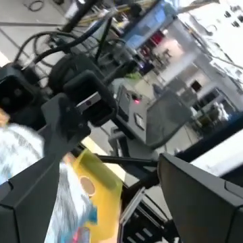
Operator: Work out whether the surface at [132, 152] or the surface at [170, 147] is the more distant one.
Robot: The surface at [170, 147]
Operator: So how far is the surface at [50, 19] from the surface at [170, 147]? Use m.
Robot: 3.58 m
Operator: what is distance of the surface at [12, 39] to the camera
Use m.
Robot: 2.77 m
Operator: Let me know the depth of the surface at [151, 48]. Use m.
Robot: 4.64 m
